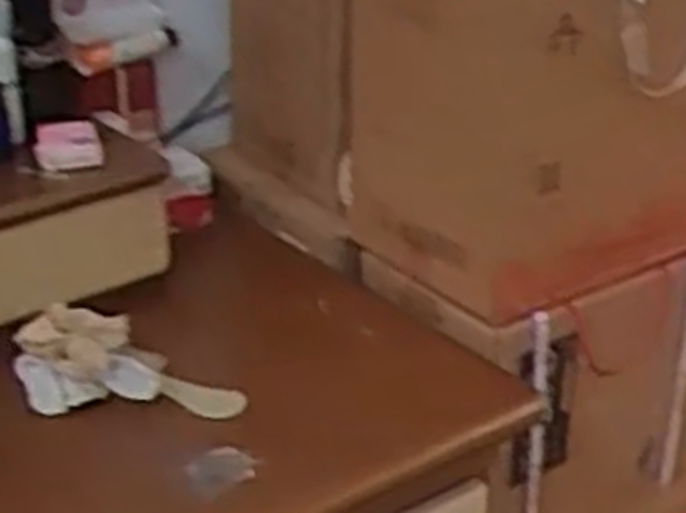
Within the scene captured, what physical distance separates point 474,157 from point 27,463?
1.607 ft

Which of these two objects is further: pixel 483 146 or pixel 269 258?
pixel 269 258

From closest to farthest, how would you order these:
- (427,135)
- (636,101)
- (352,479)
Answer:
(352,479), (636,101), (427,135)

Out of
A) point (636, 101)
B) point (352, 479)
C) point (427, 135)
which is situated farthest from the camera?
point (427, 135)

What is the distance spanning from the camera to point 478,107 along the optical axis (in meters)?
1.241

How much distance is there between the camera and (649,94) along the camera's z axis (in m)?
1.229

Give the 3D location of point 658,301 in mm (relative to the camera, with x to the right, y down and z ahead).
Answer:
(311, 45, 1367)

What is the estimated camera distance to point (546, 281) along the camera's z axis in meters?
1.238

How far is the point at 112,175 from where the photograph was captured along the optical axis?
49.24 inches

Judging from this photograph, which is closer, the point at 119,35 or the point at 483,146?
the point at 483,146

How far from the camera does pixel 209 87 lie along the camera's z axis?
4.821 ft

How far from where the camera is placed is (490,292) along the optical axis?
1254 mm

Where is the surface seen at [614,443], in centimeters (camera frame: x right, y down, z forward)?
(28.4, 19.6, 143.5)

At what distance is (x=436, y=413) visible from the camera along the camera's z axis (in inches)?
44.48

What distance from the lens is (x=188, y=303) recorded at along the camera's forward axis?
4.424ft

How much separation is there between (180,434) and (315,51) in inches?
18.26

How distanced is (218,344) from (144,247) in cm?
11.5

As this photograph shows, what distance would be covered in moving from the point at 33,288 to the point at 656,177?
0.580m

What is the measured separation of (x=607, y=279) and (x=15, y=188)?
556 mm

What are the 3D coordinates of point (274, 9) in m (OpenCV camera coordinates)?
(-0.069, -0.247, 1.396)

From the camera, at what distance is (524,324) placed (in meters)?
1.246

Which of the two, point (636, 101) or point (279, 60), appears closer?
point (636, 101)

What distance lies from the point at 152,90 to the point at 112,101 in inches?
1.71
